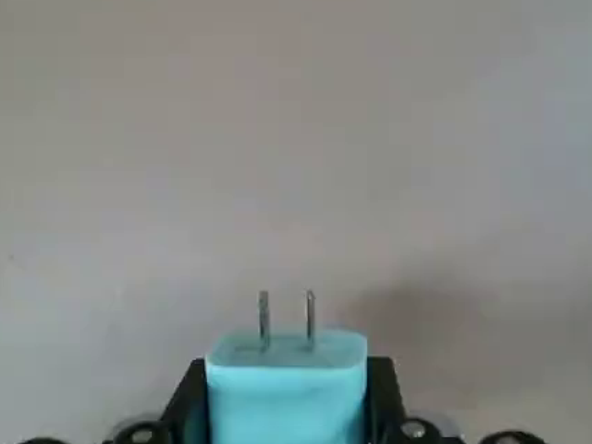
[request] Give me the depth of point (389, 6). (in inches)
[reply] 8.1 inches
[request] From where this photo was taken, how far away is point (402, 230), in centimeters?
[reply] 20.4 centimeters
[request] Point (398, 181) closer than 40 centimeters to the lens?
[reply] yes
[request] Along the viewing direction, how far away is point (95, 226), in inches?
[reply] 9.5 inches
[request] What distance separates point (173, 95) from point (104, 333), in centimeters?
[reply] 10.7 centimeters
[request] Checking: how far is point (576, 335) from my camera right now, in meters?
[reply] 0.186 meters
